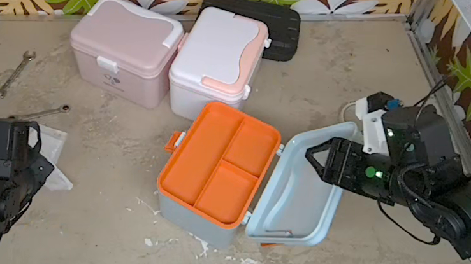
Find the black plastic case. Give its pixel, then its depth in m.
(282, 23), 1.152 m
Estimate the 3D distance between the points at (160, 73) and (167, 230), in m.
0.307
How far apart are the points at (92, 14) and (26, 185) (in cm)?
46.4
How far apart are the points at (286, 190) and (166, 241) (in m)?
0.252
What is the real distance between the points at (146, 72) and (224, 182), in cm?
27.1
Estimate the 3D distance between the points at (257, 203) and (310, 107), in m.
0.352
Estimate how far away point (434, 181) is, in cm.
52.9
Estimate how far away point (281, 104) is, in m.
1.067
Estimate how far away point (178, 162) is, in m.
0.852
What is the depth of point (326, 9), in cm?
125.7
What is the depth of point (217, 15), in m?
1.027
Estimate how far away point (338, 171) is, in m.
0.635
